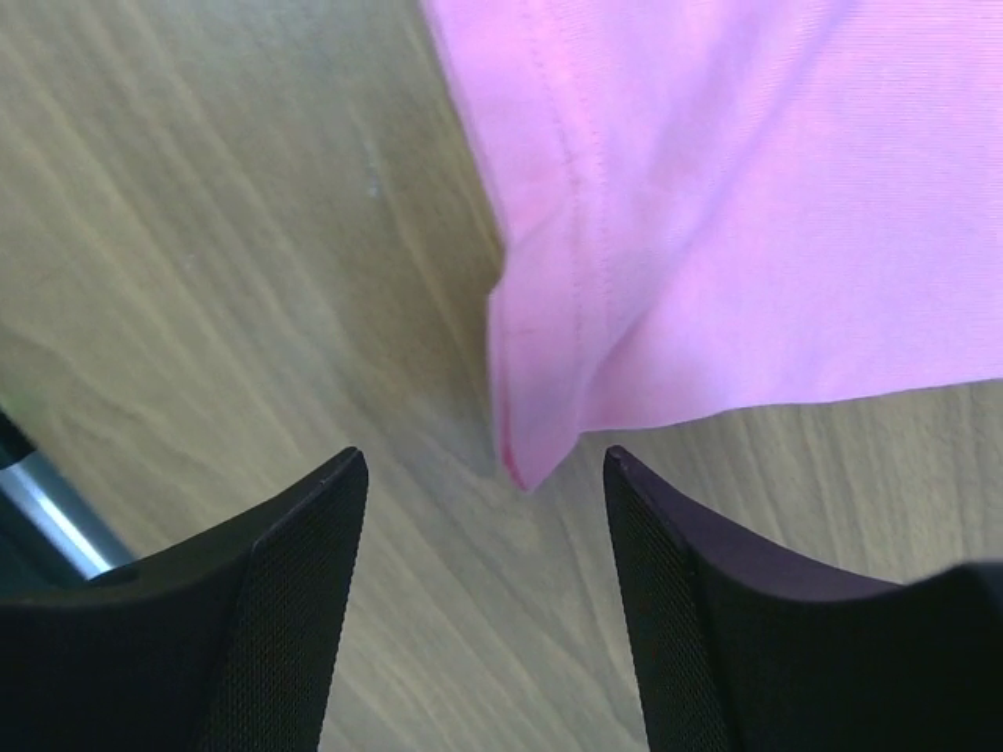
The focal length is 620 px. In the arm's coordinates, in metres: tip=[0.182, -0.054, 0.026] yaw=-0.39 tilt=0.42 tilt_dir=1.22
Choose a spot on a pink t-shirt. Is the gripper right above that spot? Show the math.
Pink t-shirt: at (746, 191)
Going straight down, the gripper lands at: (484, 422)
Offset right in the image ≈ 0.061 m
Offset up in the image ≈ 0.061 m
Image right, in the arm's axes = (cos(yaw), sin(yaw)) = (cos(-0.39), sin(-0.39)) = (0.925, -0.380)
Image up, in the arm's axes = (-sin(yaw), cos(yaw)) = (0.380, 0.925)
Move = offset right · image right + offset up · image up = 0.061 · (0.925, -0.380) + 0.061 · (0.380, 0.925) = (0.080, 0.033) m
New position = tip + move = (0.182, -0.054) + (0.080, 0.033) = (0.262, -0.021) m
Length of the move = √(0.080² + 0.033²) = 0.087 m
Lined up (within 0.02 m)? 0.087 ≥ 0.02, so no
